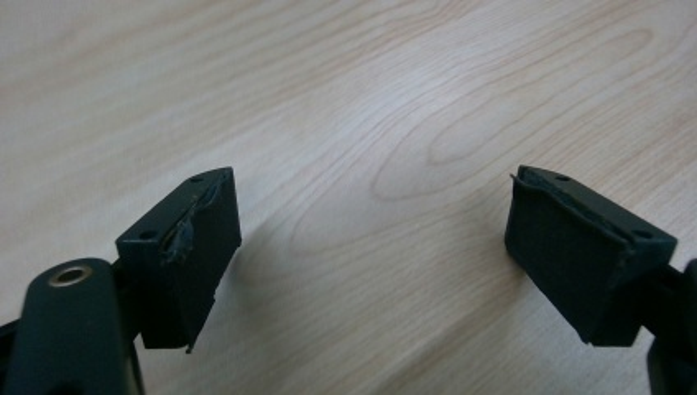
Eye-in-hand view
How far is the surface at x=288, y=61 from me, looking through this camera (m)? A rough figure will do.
0.14

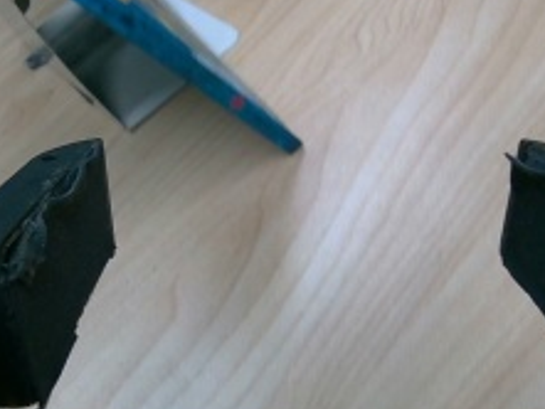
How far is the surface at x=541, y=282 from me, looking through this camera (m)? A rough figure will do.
0.09

